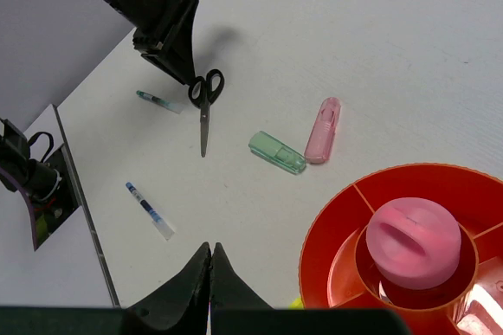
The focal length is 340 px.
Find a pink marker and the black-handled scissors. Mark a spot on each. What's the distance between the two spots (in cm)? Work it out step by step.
Pink marker: pixel (321, 140), depth ≈ 38.2 cm
Black-handled scissors: pixel (207, 95), depth ≈ 52.9 cm
Gap across the image ≈ 17.1 cm
Depth gap = 52.9 - 38.2 = 14.7 cm
Straight-line distance = sqrt(gap across the image^2 + depth gap^2) = sqrt(17.1^2 + 14.7^2) = 22.5 cm
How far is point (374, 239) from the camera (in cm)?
16.9
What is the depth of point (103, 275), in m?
0.488
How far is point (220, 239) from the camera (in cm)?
41.1
